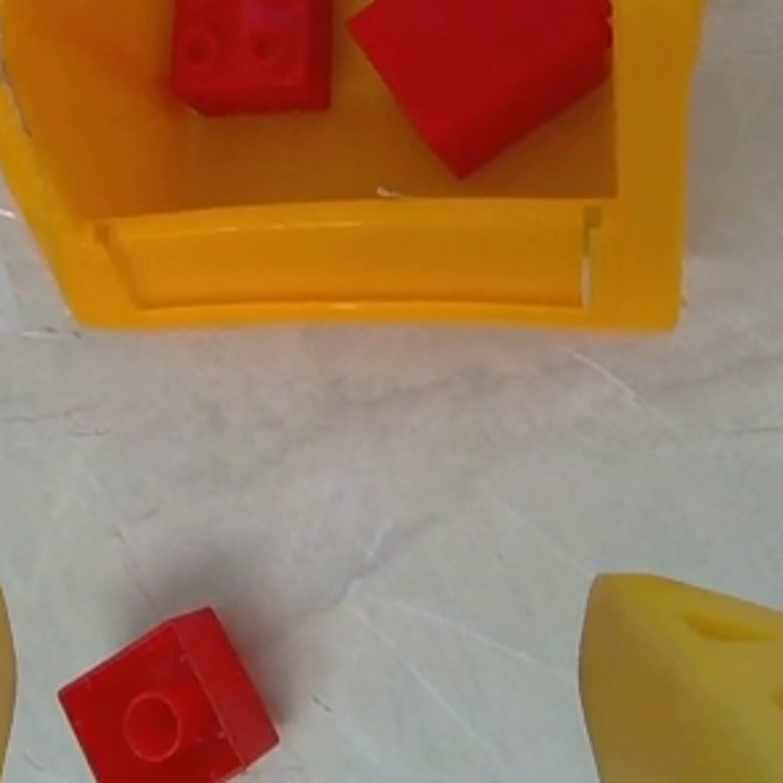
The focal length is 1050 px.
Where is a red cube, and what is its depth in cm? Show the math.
Pixel: (168, 715)
Endpoints: (88, 762), (249, 676)
Apparent span = √((249 − 88)² + (762 − 676)²) = 183 px
True span ≈ 3.6 cm
Depth = focal length × true span ÷ apparent span = 1050 × 3.6 ÷ 183 = 20.7 cm
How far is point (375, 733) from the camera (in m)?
0.215
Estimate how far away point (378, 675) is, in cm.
21.7
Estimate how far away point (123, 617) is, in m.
0.238
